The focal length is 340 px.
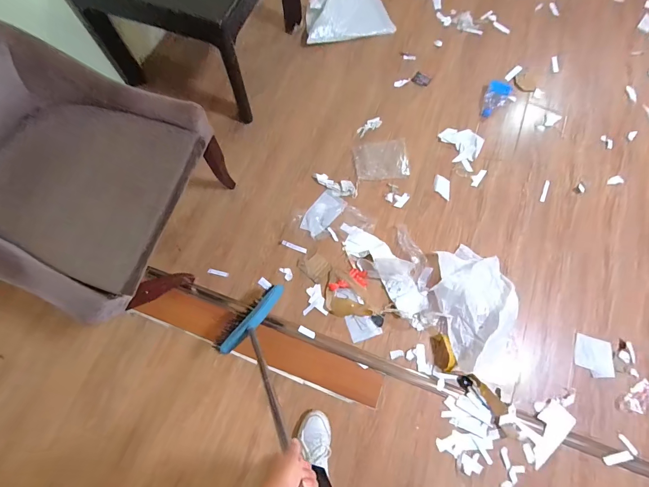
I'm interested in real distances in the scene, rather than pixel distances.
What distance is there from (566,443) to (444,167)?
3.258ft

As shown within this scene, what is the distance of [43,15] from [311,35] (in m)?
0.93

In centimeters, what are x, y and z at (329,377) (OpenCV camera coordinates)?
(1.5, 42.5, 108.1)

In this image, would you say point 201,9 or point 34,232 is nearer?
point 34,232

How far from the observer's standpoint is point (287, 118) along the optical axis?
1.38 meters

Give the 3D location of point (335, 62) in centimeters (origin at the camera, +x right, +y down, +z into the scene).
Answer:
(5.1, -80.1, 150.3)

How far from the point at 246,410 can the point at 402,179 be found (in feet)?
3.19

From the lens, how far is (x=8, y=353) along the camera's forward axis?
1.05 meters

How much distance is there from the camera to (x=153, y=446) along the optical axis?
1.07 metres

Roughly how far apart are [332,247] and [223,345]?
49.7 centimetres

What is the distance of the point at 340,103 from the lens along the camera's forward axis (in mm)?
1433

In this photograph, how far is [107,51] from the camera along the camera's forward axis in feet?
4.19

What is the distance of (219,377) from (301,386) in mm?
275

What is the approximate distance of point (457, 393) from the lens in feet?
3.56

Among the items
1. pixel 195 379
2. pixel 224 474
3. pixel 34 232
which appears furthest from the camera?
pixel 195 379

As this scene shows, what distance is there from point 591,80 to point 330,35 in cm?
114.4

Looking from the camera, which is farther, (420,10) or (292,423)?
(420,10)

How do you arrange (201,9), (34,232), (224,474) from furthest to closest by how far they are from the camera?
(201,9)
(224,474)
(34,232)

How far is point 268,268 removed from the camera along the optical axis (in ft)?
3.92

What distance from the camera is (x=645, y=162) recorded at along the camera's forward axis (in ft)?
4.51

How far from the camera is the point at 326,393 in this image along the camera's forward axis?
1.07m

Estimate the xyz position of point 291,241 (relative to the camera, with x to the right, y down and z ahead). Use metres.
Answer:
(-0.116, -0.009, 1.213)

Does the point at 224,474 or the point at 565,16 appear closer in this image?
the point at 224,474
